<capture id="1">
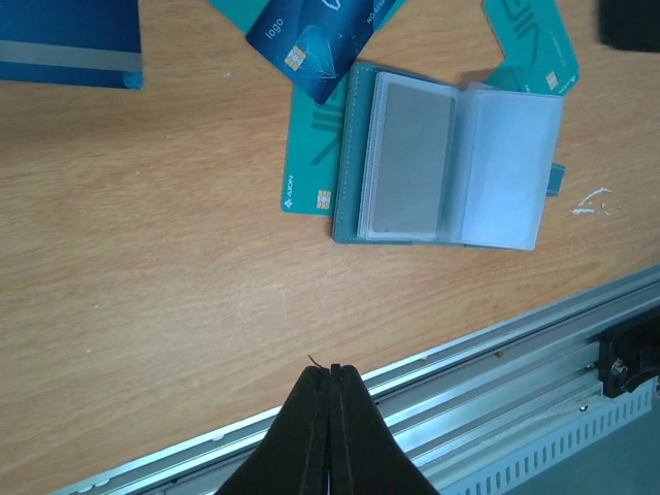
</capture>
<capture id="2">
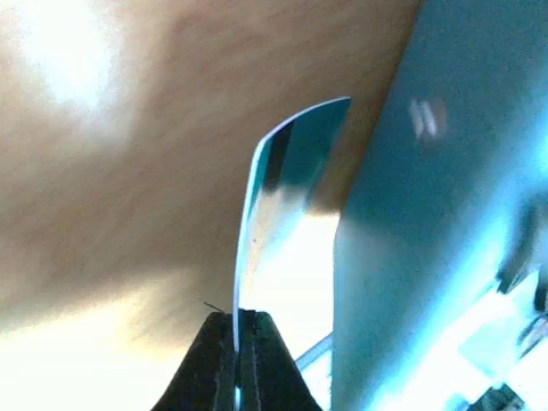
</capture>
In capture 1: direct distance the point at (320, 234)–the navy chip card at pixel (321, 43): 108 mm.
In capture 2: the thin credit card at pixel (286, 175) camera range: 107 mm.
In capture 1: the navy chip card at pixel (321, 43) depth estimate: 220 mm.
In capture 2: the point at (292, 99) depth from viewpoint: 95 mm.
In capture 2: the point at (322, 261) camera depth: 147 mm.
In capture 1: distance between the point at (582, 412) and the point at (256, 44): 412 mm.
